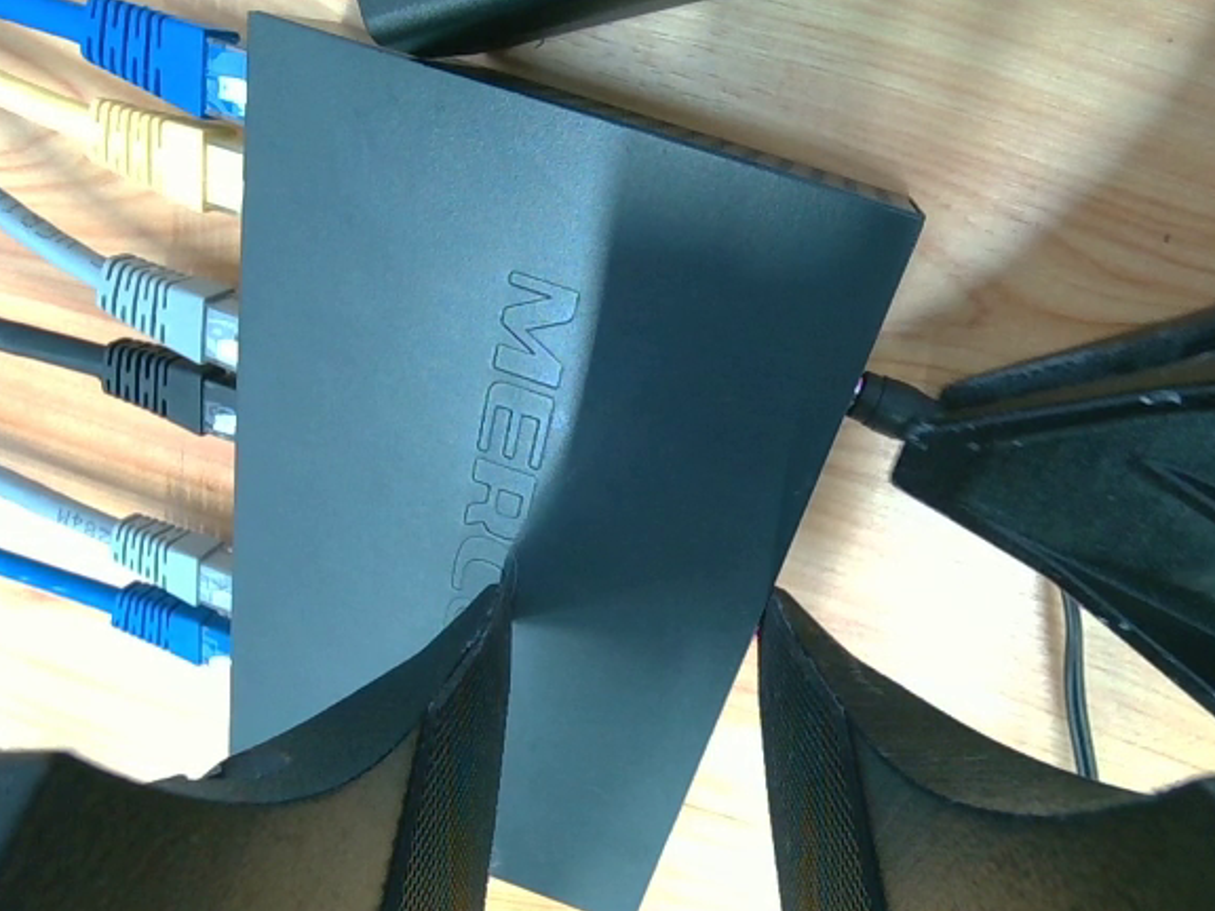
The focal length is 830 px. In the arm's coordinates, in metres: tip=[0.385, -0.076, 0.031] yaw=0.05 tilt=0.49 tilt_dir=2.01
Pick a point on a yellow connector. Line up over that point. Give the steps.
Yellow connector: at (188, 159)
Going straight down, the gripper lands at: (638, 610)
Gap right in the picture ≈ -0.076 m
Gap up in the picture ≈ 0.075 m
Picture right, in the arm's axes = (cos(yaw), sin(yaw)) = (cos(0.05), sin(0.05)) = (0.999, 0.050)
Picture up, in the arm's axes = (-sin(yaw), cos(yaw)) = (-0.050, 0.999)
Move = gap right * picture right + gap up * picture up = -0.076 * (0.999, 0.050) + 0.075 * (-0.050, 0.999) = (-0.080, 0.071) m
Target = tip + move = (0.385, -0.076) + (-0.080, 0.071) = (0.305, -0.005) m
Length of the move = sqrt((-0.080)^2 + 0.071^2) = 0.107 m
Lined up to begin with (within 0.02 m)? 0.107 >= 0.02, so no
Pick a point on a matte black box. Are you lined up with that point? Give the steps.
Matte black box: at (553, 334)
Going straight down, the gripper lands at: (638, 610)
Gap right in the picture ≈ -0.012 m
Gap up in the picture ≈ 0.051 m
Picture right, in the arm's axes = (cos(yaw), sin(yaw)) = (cos(0.05), sin(0.05)) = (0.999, 0.050)
Picture up, in the arm's axes = (-sin(yaw), cos(yaw)) = (-0.050, 0.999)
Move = gap right * picture right + gap up * picture up = -0.012 * (0.999, 0.050) + 0.051 * (-0.050, 0.999) = (-0.015, 0.050) m
Target = tip + move = (0.385, -0.076) + (-0.015, 0.050) = (0.370, -0.026) m
Length of the move = sqrt((-0.015)^2 + 0.050^2) = 0.052 m
Lined up (within 0.02 m)? 0.052 >= 0.02, so no
